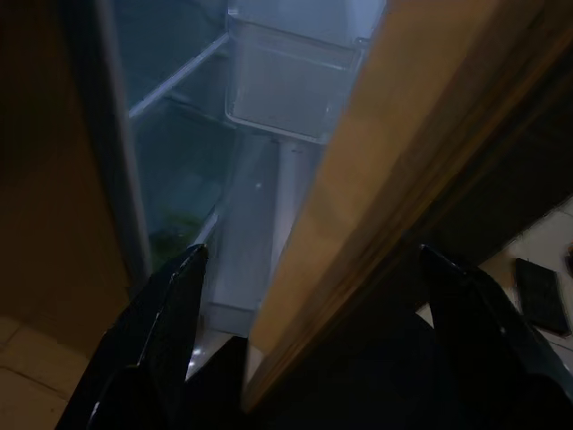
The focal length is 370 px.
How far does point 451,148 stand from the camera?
0.299 ft

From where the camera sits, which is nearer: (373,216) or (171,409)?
(171,409)

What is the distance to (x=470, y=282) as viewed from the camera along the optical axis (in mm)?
85

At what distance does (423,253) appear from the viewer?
3.95 inches

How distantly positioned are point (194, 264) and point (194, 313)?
14mm

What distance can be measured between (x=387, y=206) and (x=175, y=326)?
0.069 metres

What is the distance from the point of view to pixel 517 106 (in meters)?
0.077

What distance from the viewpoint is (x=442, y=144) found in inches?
3.71

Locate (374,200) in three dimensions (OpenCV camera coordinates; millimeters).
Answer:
(27, -4, 119)

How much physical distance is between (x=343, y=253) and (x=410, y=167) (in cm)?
4.0

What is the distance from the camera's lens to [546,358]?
6.8 centimetres

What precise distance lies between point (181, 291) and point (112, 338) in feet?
0.066

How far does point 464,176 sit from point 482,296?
0.031 metres

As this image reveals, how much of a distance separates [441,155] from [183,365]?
0.277ft

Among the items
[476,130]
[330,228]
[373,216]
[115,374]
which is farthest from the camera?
[330,228]

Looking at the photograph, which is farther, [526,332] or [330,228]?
[330,228]

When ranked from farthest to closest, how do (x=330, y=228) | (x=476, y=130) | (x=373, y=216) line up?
(x=330, y=228), (x=373, y=216), (x=476, y=130)

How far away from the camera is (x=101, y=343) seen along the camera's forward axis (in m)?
0.071

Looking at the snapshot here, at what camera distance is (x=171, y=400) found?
0.248ft

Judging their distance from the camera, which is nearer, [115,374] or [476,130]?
[115,374]

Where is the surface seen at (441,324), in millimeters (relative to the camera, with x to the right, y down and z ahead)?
(38, 29, 93)

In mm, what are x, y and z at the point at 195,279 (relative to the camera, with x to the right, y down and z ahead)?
(-27, 19, 102)

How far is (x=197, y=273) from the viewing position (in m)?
0.105
